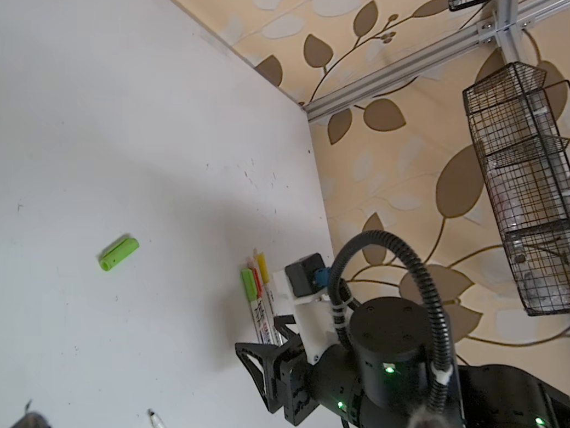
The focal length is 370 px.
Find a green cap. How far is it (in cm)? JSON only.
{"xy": [126, 245], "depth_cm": 33.6}
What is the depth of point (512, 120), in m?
0.64
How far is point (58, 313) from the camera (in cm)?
28.2
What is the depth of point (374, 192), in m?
0.82
